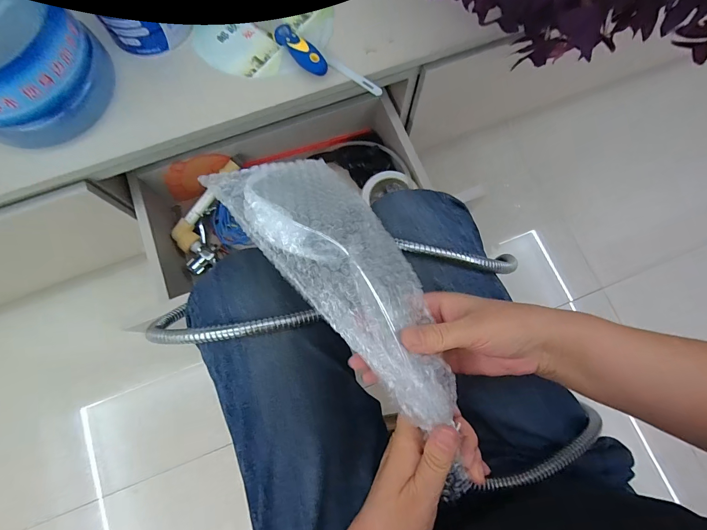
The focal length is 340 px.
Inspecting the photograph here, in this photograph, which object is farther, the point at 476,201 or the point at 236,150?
the point at 476,201

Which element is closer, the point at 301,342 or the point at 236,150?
the point at 301,342

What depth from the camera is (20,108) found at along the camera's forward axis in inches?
16.05

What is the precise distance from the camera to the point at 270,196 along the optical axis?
256 millimetres

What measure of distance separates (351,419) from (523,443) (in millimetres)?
164

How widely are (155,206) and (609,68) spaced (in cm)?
104.9

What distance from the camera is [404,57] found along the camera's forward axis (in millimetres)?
555

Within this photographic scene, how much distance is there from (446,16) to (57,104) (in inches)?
21.15

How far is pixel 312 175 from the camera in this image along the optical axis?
0.29 m

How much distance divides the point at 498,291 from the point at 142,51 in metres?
0.60

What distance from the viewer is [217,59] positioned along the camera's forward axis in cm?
52.3

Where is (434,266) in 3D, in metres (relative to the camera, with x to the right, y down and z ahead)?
(0.080, 0.001, 0.336)

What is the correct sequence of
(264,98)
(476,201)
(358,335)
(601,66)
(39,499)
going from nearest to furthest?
(358,335) < (264,98) < (601,66) < (476,201) < (39,499)

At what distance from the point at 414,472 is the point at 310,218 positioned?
19.3 centimetres

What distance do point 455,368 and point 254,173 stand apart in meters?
0.23

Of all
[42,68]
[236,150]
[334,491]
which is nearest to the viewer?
[334,491]

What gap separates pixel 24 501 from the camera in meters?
1.31

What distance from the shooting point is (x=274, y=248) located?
0.25m

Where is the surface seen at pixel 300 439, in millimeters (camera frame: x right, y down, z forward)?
(-48, 158, 308)

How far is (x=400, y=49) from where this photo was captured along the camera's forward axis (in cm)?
54.8

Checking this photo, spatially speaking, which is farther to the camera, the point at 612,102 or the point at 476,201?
the point at 476,201

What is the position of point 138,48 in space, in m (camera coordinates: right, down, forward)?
(-0.318, -0.320, 0.505)

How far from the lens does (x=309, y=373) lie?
12.74 inches
